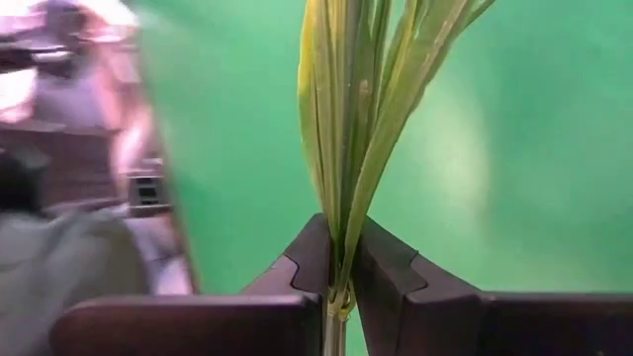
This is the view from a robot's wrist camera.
- real distance the spot at pixel <466, 326> to the spot at pixel <299, 146> (centimeters): 25.2
- 3D distance between the spot at pixel <373, 266> and the spot at pixel <297, 24> (centimeters): 27.0
- distance from camera to the spot at pixel <466, 326> (centimeters): 3.9
- real distance the spot at pixel <220, 184> to the spot at pixel <255, 133> (centimeters): 7.9
